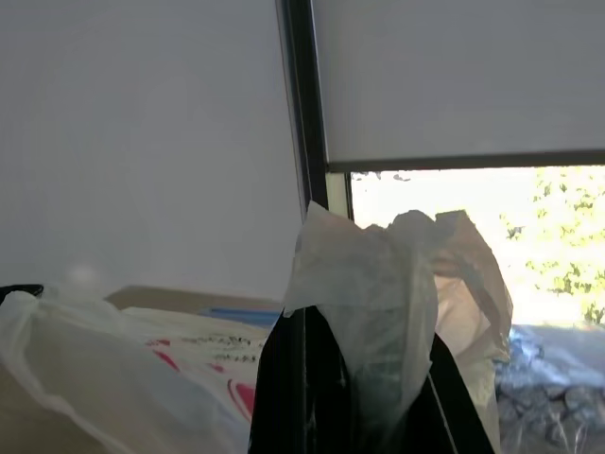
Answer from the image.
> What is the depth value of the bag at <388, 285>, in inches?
3.0 in.
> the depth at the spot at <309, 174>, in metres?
0.852 m.
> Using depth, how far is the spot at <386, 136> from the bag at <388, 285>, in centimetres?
76.1 cm.
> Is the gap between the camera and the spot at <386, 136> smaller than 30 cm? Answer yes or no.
No.
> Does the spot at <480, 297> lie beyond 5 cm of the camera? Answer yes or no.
Yes.
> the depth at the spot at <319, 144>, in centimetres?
82.8 cm.
